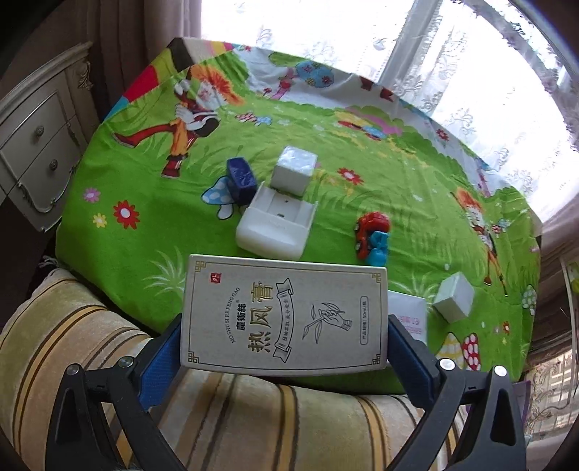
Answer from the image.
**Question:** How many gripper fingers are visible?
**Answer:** There are two gripper fingers.

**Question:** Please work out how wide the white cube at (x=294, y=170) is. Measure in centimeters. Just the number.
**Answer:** 4.0

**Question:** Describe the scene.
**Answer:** A two-fingered gripper holds a flat cream item with Chinese writing over a green cloth printed with cartoon figures and flowers. Several small objects, including white box-like items, a dark blue block and a red and blue object, lie on the cloth. Striped fabric is in front, and bright lace curtains hang behind.

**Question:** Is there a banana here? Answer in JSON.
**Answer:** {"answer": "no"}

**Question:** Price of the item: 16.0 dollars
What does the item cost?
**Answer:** The item costs 16.0 dollars.

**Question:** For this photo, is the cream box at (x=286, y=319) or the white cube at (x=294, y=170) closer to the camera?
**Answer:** cream box

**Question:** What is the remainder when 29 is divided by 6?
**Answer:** It is 5.

